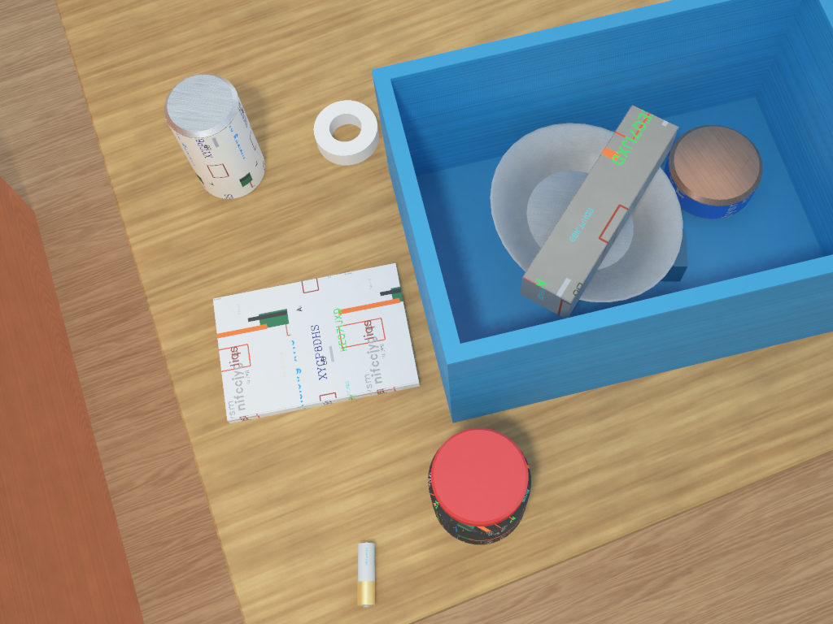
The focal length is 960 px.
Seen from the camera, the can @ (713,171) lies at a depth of 876 mm.
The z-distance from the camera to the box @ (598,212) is 782 mm.
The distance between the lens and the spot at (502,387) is 775 mm.
